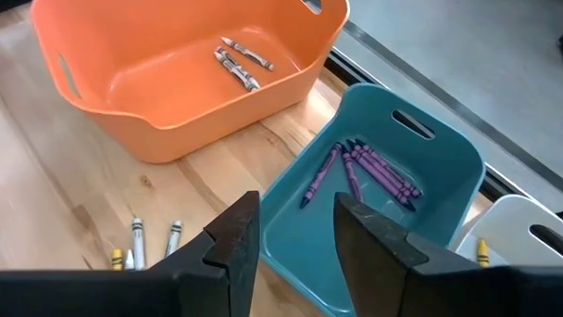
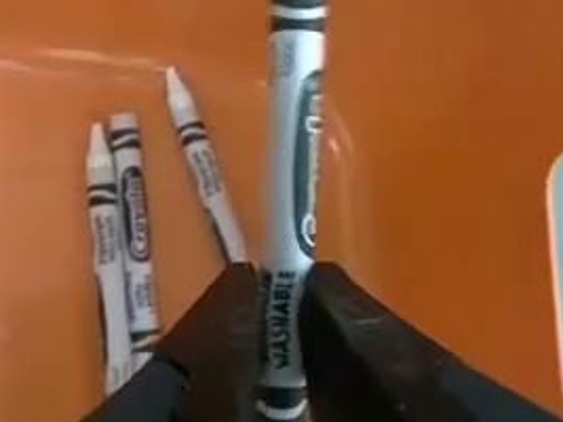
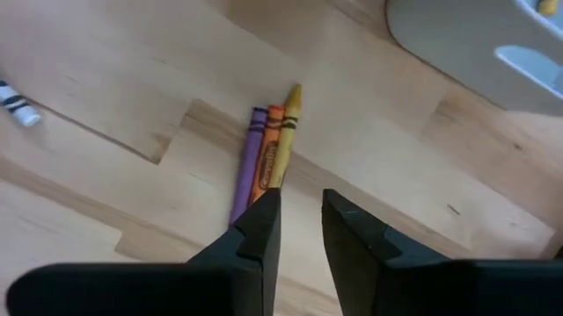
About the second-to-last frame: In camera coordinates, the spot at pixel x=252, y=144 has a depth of 0.223 metres.
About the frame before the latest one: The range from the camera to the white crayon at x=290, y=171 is 0.102 metres.
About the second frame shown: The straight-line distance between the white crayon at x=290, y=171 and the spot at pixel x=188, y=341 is 0.034 metres.
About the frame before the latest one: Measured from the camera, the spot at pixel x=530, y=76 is 0.167 metres away.
